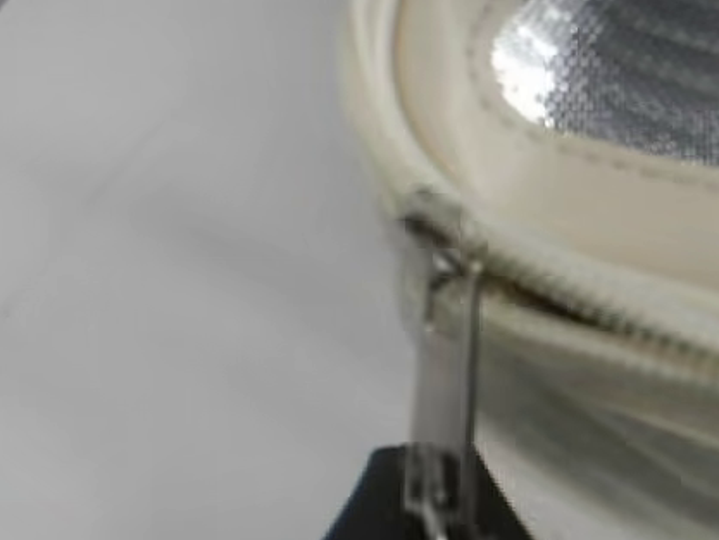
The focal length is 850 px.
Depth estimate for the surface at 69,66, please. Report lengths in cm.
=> Close to 33.9 centimeters.
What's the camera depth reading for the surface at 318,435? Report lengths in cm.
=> 25.3 centimeters, roughly.
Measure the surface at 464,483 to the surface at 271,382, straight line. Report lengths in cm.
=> About 16.5 centimeters, straight-line.
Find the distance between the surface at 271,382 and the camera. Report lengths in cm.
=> It's roughly 26.4 centimeters from the lens.
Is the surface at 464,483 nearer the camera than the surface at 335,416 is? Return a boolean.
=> true
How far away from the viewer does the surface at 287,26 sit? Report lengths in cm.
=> Roughly 31.2 centimeters.
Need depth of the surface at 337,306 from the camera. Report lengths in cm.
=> Depth: 26.8 centimeters.
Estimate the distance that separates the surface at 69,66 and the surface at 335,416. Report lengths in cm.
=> That's roughly 18.3 centimeters.
